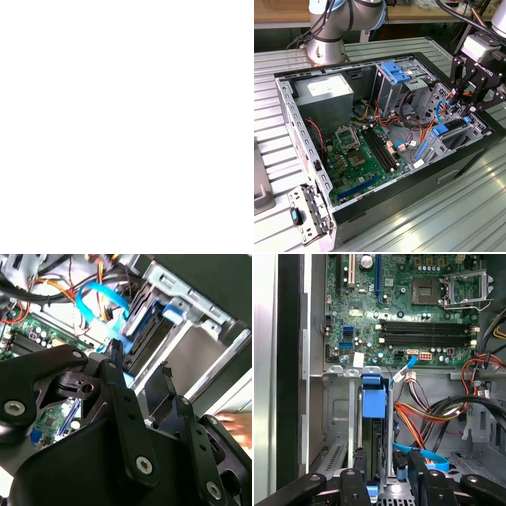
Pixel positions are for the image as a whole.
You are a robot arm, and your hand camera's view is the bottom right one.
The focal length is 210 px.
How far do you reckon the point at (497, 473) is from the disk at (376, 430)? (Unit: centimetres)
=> It's about 19.3 centimetres.
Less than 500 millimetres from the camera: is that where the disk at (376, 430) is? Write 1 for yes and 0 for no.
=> 1
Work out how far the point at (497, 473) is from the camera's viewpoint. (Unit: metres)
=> Somewhere near 0.277 metres.
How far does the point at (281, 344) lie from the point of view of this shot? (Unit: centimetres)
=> It's 17.3 centimetres away.
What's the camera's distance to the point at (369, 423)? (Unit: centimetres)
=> I'd say 19.8 centimetres.
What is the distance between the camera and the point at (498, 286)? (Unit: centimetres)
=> I'd estimate 30.1 centimetres.
